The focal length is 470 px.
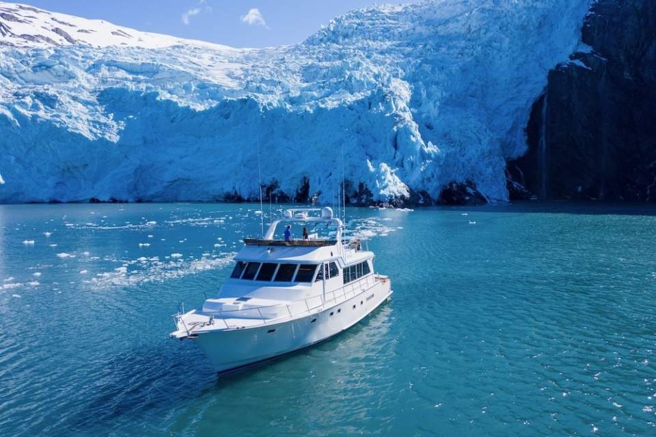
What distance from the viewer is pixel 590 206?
55500 millimetres

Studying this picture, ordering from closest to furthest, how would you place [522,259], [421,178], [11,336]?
[11,336]
[522,259]
[421,178]

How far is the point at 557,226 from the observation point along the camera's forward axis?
38.1 meters

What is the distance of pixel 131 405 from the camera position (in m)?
10.8

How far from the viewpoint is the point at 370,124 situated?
59688mm

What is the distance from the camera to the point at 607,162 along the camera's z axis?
209 feet

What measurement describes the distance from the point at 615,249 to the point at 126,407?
27.3 metres

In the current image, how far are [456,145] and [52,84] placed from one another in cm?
5769

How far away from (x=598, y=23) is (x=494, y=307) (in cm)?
5986

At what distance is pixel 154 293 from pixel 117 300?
150 centimetres

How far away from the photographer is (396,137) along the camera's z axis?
5816cm

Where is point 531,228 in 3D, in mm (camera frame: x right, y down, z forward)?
(16072, 783, 37531)

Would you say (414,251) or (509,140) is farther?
(509,140)

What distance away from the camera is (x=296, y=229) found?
1438 inches

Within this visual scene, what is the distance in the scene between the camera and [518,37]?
211ft

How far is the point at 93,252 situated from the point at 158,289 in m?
11.7

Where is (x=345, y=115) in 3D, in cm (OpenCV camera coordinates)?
(221, -1311, 6012)

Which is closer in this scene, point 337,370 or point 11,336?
point 337,370

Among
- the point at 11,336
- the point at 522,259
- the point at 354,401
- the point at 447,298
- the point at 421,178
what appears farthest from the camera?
the point at 421,178

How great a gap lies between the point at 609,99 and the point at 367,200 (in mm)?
35308

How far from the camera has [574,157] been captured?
64875 millimetres

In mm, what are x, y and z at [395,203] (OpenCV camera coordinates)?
(8113, -1853, 57219)

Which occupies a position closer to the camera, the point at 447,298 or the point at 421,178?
the point at 447,298
